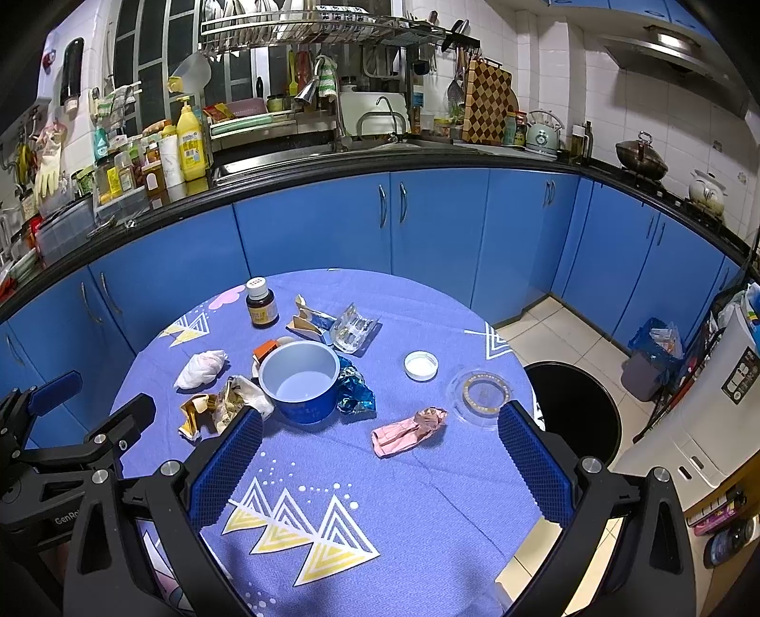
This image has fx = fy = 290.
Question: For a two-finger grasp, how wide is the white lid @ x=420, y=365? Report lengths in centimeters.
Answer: 4.2 centimeters.

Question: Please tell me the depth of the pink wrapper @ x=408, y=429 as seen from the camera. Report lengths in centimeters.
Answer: 28.1 centimeters.

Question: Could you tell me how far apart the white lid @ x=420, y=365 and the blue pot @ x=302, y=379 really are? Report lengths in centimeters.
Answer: 14.4 centimeters.

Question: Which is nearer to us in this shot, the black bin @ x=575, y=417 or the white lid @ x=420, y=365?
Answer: The white lid.

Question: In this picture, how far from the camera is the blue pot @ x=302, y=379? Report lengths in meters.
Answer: 0.330 meters.

